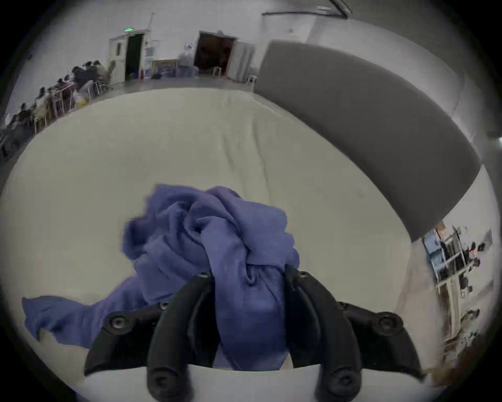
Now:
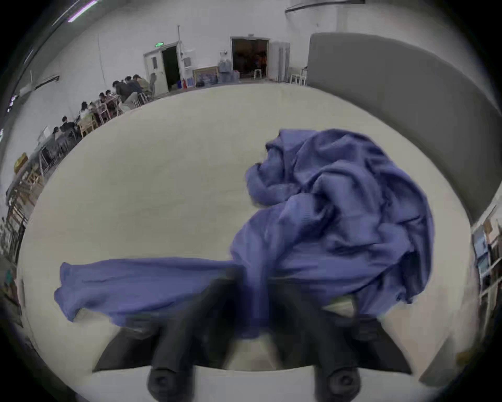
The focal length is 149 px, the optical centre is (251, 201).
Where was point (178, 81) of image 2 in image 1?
[136, 70]
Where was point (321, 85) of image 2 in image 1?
[267, 94]
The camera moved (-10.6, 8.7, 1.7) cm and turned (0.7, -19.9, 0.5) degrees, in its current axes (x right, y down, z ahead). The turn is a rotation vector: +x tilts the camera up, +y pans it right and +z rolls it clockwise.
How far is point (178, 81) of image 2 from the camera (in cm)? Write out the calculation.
Same point in image 1: (136, 70)
Lens distortion: too large to triangulate
Depth ≈ 445.2 cm
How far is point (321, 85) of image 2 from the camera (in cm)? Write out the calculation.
Same point in image 1: (267, 94)
Lens distortion: too large to triangulate
Depth ≈ 81.2 cm
